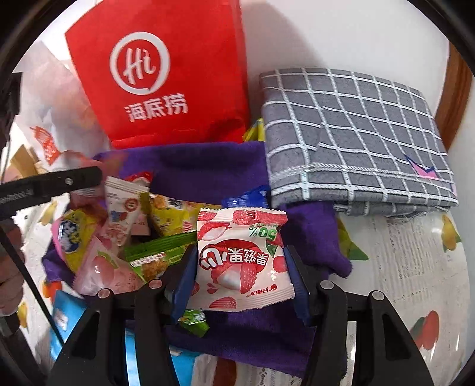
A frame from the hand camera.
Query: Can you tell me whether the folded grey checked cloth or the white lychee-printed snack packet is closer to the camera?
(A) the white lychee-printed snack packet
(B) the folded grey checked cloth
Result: (A)
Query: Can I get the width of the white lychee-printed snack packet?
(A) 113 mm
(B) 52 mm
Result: (B)
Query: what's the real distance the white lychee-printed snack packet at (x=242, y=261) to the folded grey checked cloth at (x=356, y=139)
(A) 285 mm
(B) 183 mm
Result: (B)
